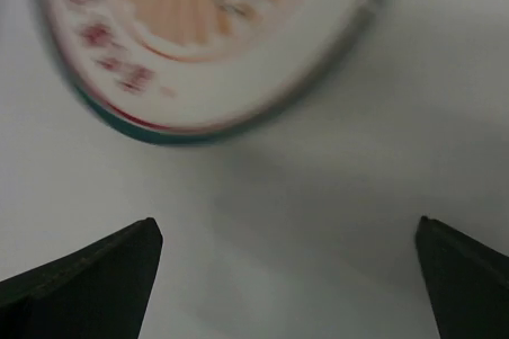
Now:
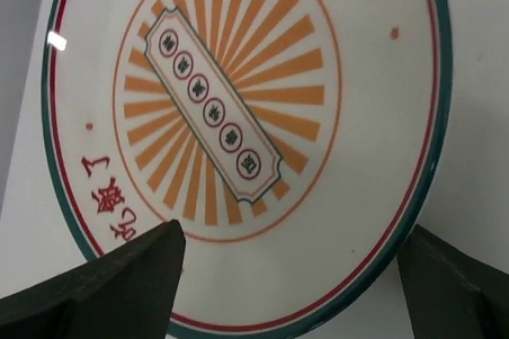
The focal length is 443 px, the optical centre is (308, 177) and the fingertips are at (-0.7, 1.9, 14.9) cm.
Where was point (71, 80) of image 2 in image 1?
out of view
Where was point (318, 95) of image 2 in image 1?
out of view
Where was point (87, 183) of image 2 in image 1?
[74, 20]
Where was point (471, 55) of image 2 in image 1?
out of view
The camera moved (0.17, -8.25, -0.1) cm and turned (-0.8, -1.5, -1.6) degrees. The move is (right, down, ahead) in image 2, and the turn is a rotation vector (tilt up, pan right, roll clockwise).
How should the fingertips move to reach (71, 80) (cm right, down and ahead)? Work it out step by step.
Match in image 1: out of view, so can't triangulate
Estimated depth ≈ 21.8 cm
Right of the camera = (x − centre x) × depth ÷ focal length = (71 − 308) × 21.8 ÷ 443 = -11.7 cm
Down from the camera = (y − centre y) × depth ÷ focal length = (80 − 177) × 21.8 ÷ 443 = -4.8 cm
From the fingertips = (right, down, depth) − fingertips = (-11.7, -4.8, 21.8) − (-0.7, 1.9, 14.9) = (-11.0, -6.7, 6.9) cm
Is that point where the fingertips would close? no
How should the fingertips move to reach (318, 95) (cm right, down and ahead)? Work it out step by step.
Match in image 1: out of view, so can't triangulate
Estimated depth ≈ 15.8 cm
Right of the camera = (x − centre x) × depth ÷ focal length = (318 − 308) × 15.8 ÷ 443 = 0.4 cm
Down from the camera = (y − centre y) × depth ÷ focal length = (95 − 177) × 15.8 ÷ 443 = -2.9 cm
From the fingertips = (right, down, depth) − fingertips = (0.4, -2.9, 15.8) − (-0.7, 1.9, 14.9) = (1.1, -4.8, 0.9) cm
Is that point where the fingertips would close? no
